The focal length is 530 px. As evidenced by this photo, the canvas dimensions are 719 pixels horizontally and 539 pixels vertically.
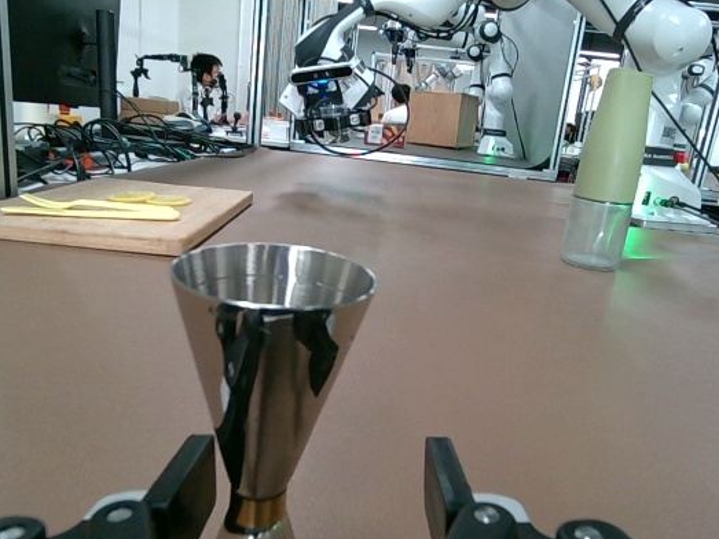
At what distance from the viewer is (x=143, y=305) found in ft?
1.275

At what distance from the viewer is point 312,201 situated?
35.88 inches

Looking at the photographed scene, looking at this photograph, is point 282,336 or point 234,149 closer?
point 282,336

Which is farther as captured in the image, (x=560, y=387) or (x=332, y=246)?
(x=332, y=246)

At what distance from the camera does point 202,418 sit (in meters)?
0.262

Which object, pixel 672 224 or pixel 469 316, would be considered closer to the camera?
pixel 469 316

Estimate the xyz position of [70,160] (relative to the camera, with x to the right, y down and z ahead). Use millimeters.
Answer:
(-516, -195, 935)

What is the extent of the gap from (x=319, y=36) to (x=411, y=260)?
1.840 feet

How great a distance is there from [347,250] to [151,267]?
219 millimetres

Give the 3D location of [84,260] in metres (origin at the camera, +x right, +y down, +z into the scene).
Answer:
(-0.248, -0.008, 0.475)

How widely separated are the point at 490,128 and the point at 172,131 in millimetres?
1988

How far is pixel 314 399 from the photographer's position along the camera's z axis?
0.115 m

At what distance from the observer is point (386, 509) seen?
216 millimetres

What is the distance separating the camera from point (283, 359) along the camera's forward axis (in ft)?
0.338

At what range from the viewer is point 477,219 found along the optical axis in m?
0.901

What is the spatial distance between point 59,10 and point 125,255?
3.240ft

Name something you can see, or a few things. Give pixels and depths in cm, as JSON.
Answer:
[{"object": "steel jigger", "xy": [271, 374], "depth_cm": 10.4}]

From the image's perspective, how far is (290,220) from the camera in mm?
737
